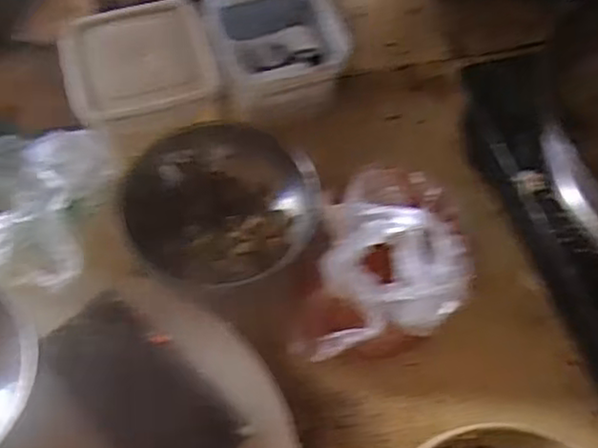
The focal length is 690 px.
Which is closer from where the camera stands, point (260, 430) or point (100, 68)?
point (260, 430)

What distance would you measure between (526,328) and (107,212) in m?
0.381

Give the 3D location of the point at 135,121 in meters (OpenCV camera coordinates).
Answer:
(-0.147, -0.093, 0.618)

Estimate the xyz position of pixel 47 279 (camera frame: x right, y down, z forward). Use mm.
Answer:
(-206, 46, 556)

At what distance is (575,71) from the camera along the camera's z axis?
1.860 feet

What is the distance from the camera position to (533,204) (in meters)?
0.580

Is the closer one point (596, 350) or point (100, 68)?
point (596, 350)

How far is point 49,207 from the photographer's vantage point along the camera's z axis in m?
0.586

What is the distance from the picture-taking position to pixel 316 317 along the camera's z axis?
59.9 centimetres

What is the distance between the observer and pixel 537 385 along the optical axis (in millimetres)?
592

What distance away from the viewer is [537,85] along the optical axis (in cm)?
54.7

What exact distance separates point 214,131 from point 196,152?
0.087 ft

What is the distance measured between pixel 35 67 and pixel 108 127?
9.79 inches

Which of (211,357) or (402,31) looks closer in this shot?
(211,357)

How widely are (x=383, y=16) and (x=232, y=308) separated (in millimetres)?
447

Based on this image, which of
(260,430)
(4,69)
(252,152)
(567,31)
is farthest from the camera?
(4,69)

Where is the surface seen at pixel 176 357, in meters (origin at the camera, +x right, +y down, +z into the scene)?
(-0.097, 0.106, 0.545)

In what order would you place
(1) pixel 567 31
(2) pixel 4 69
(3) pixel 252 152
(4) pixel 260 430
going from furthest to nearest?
(2) pixel 4 69
(3) pixel 252 152
(1) pixel 567 31
(4) pixel 260 430

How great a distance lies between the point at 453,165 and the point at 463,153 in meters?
0.016

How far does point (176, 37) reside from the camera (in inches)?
25.38

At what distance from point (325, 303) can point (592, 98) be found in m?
0.268

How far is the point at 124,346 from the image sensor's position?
55.4 centimetres

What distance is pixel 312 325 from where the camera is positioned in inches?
23.58
